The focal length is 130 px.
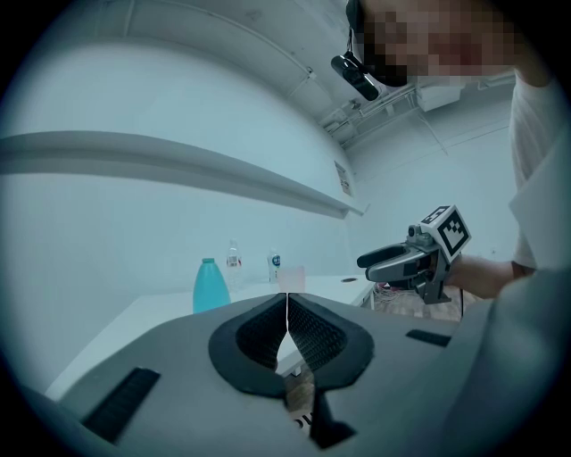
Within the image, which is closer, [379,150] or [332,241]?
[332,241]

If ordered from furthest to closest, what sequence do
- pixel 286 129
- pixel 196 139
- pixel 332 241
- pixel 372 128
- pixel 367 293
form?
pixel 372 128 > pixel 332 241 > pixel 286 129 > pixel 196 139 > pixel 367 293

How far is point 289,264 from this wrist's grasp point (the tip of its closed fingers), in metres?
0.967

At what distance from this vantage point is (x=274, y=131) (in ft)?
3.572

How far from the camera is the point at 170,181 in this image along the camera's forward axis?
23.66 inches

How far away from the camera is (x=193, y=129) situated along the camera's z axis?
581mm

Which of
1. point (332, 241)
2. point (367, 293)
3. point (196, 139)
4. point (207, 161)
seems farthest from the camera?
point (332, 241)

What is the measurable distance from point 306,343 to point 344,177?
2417 millimetres

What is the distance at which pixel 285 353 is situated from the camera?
0.146 metres

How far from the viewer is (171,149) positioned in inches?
21.14

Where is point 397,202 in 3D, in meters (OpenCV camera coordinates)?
(1.865, -0.443, 1.870)

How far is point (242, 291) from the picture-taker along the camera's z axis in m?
0.535

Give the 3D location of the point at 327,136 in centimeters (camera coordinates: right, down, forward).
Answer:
(76.0, -169.7, 213.2)

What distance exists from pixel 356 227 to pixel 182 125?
2.369m

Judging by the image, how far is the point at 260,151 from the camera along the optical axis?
0.907 m

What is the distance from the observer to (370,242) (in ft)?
6.998

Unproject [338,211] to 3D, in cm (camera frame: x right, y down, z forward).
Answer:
(76.6, -25.6, 189.7)

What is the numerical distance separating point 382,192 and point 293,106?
2019mm

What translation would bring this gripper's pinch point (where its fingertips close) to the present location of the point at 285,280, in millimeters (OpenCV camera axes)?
(-9, 78, 217)

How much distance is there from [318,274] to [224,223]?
0.988m

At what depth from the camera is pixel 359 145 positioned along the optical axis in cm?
238.8

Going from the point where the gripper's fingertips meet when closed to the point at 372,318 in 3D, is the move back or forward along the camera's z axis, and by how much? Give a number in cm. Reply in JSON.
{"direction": "back", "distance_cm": 5.5}

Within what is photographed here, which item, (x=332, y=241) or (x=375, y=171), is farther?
(x=375, y=171)

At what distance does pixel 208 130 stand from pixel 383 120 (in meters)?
3.133

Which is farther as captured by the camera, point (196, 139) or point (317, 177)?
point (317, 177)

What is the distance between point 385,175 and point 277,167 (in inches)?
85.87

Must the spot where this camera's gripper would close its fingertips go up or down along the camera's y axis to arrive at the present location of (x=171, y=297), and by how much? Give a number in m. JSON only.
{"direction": "down", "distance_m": 0.227}
